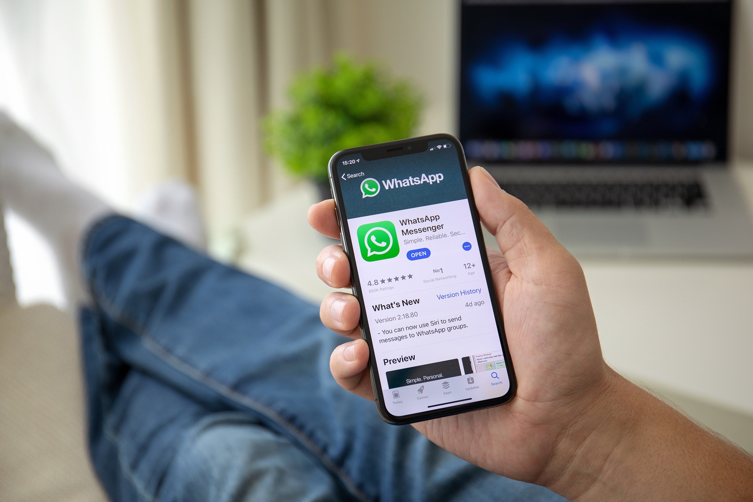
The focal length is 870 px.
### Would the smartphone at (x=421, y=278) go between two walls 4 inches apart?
yes

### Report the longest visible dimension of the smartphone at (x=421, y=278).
about 5.5 inches

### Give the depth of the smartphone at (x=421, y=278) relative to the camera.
about 17.2 inches

